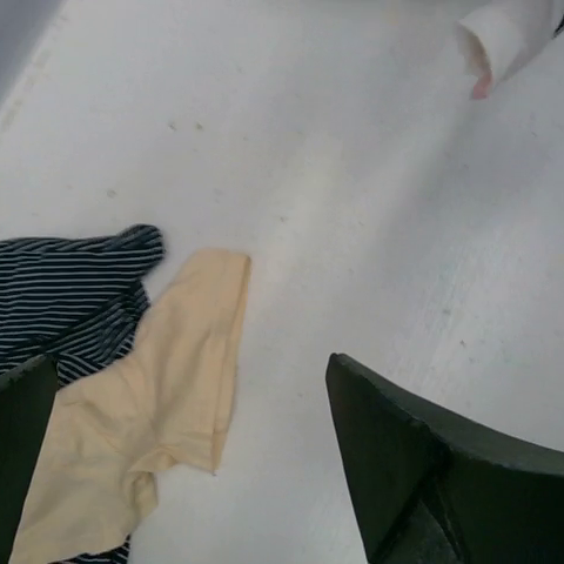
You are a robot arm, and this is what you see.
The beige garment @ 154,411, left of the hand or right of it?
left
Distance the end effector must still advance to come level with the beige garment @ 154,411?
9.2 cm
